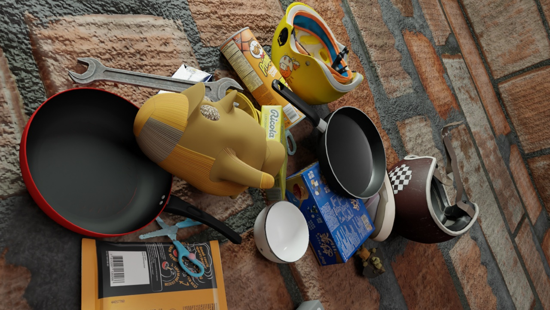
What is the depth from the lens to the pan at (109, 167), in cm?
58.2
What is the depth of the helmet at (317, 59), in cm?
91.0
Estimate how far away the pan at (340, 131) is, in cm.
82.5
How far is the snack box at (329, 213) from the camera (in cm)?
86.5
